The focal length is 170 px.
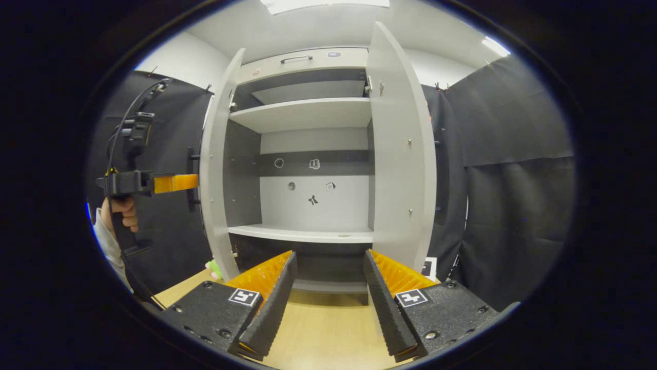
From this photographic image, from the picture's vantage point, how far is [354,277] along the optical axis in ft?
1.866

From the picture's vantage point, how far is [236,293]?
0.213 ft

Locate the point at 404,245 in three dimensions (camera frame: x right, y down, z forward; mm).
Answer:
(100, 86, 192)

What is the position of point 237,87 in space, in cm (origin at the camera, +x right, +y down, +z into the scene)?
(-33.0, -41.3, 41.7)

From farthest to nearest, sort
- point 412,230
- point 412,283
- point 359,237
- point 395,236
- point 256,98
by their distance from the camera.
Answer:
point 256,98
point 359,237
point 395,236
point 412,230
point 412,283

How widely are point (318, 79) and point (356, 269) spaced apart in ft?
2.816

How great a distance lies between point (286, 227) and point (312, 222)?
0.123 meters

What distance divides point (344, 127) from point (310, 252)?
647 millimetres

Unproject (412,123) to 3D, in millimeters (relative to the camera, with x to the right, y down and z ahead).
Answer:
(97, -88, 163)

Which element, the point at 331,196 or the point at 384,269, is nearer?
the point at 384,269

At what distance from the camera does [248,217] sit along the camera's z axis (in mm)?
620

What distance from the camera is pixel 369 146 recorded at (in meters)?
0.622

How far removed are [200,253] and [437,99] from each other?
1969mm

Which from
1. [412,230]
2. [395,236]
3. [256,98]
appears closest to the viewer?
[412,230]

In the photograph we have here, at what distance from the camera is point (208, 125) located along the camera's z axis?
0.342 metres

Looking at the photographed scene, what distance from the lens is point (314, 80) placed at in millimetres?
469

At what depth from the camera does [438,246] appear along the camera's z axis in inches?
35.68

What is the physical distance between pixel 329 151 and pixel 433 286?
2.184ft

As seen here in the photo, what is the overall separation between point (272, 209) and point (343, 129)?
51.9 centimetres

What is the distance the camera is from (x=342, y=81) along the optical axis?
476 millimetres

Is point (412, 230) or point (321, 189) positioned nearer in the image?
point (412, 230)

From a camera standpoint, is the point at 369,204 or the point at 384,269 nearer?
the point at 384,269

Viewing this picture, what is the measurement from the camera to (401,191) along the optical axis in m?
0.220
